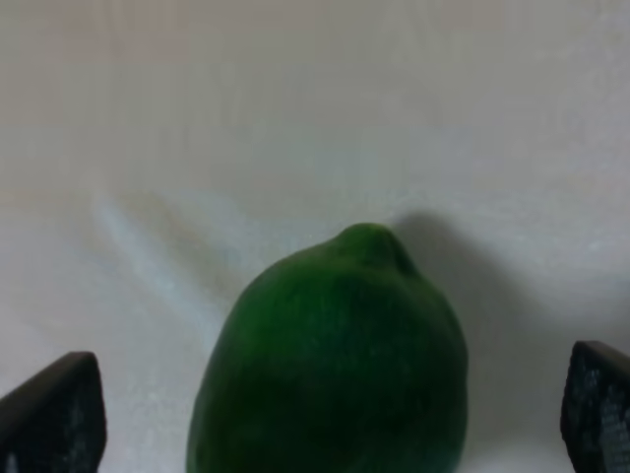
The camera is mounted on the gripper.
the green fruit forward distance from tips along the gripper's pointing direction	0.7 cm
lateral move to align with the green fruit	0.2 cm to the right
